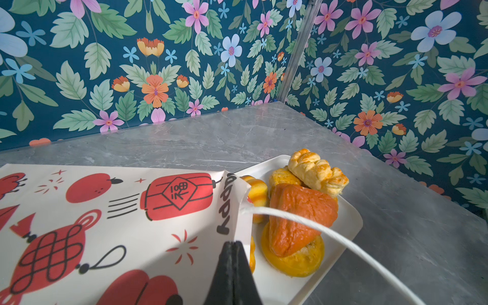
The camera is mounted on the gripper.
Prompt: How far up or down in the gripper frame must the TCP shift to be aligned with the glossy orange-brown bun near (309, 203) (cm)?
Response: down 8 centimeters

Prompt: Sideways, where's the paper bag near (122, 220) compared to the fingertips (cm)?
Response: left 9 centimeters

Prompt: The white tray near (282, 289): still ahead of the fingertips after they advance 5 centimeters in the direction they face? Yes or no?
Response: yes

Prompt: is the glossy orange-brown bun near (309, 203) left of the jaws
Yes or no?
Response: no

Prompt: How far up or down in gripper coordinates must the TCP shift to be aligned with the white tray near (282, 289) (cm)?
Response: down 18 centimeters

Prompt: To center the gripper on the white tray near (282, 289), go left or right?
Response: right

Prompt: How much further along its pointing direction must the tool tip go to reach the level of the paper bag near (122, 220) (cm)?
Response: 4 centimeters

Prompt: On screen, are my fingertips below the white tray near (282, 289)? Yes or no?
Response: no

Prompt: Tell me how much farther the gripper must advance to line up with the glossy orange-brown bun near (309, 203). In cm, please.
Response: 13 centimeters

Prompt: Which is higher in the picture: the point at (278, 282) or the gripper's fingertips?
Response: the gripper's fingertips

